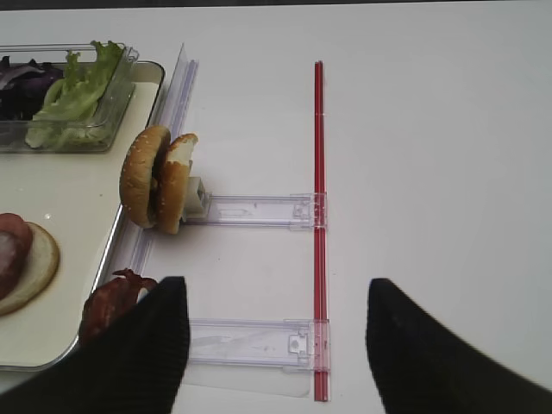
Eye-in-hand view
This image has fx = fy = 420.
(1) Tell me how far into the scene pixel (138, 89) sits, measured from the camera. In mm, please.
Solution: 517 mm
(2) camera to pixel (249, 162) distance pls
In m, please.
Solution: 0.444 m
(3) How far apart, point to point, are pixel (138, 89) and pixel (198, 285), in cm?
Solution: 27.7 cm
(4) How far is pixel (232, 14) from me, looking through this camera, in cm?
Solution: 61.3 cm
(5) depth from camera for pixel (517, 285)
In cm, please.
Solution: 35.1 cm
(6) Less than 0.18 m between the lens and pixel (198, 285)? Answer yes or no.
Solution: No
